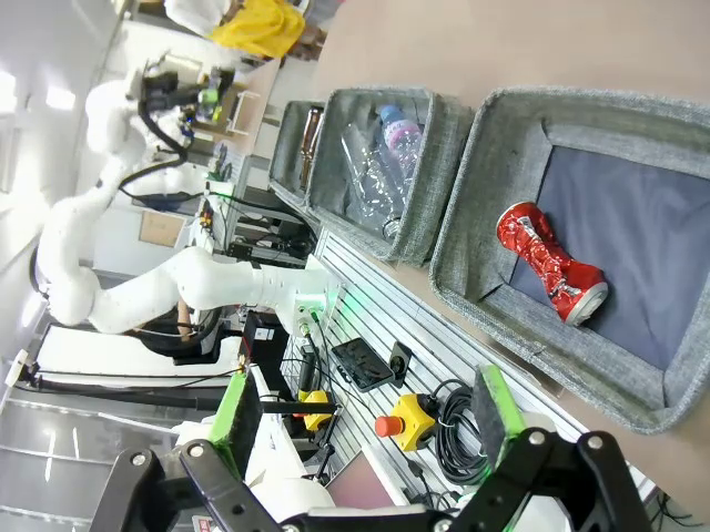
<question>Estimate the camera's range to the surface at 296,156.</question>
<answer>982 millimeters</answer>
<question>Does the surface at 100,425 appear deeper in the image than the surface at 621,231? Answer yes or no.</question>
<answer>yes</answer>
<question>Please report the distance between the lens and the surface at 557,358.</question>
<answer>302 millimeters</answer>
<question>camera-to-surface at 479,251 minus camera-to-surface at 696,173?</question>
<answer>183 millimeters</answer>
